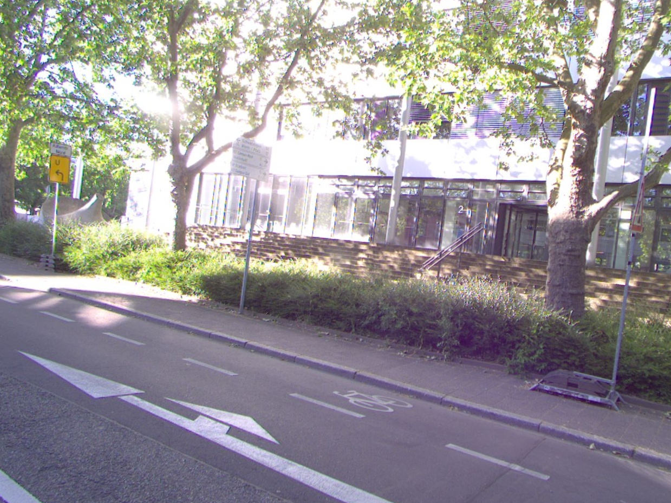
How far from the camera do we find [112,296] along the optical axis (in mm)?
12600

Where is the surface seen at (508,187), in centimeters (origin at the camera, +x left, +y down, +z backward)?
(-886, -315, -2651)

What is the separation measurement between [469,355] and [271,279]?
200 inches

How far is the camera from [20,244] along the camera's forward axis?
60.1 feet

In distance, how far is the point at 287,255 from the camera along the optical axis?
21113mm

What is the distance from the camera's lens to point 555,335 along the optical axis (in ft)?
25.4

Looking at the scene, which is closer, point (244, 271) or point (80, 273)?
point (244, 271)

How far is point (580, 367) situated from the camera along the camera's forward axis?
7.48 m

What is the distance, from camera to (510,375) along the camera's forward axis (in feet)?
25.7

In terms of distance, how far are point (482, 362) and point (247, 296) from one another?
5584 millimetres

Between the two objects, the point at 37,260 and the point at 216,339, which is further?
the point at 37,260

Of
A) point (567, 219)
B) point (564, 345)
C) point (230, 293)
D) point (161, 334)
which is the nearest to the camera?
point (564, 345)

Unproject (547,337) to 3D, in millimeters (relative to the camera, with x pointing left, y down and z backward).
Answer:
(-3218, 1257, -7750)

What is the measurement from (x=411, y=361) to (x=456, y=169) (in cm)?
1599

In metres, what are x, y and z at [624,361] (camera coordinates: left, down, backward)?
(-4.10, 1.51, -7.12)

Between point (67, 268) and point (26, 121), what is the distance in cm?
823

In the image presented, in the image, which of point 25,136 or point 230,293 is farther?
point 25,136

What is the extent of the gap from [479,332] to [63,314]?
7229 mm

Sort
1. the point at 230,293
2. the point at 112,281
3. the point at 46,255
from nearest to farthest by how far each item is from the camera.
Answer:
1. the point at 230,293
2. the point at 112,281
3. the point at 46,255

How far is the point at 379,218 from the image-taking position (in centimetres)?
3226

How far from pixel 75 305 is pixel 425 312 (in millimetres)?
7034

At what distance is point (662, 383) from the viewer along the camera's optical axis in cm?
675

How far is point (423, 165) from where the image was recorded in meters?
24.2
